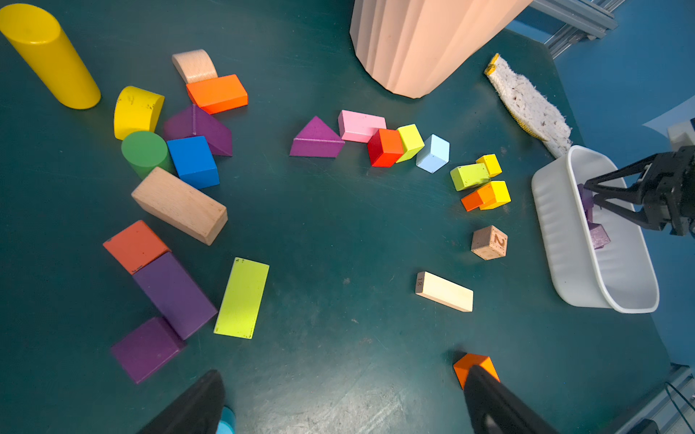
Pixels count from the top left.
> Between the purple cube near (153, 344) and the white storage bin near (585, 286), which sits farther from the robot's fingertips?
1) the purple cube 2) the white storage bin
2
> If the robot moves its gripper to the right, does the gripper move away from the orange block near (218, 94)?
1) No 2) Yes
2
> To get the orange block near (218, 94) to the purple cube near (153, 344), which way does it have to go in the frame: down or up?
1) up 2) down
2
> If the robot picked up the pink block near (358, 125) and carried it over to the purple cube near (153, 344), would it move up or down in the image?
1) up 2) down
2
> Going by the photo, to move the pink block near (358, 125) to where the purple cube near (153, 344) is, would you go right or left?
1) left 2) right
1
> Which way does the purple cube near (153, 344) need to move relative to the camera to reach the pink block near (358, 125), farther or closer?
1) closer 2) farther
2
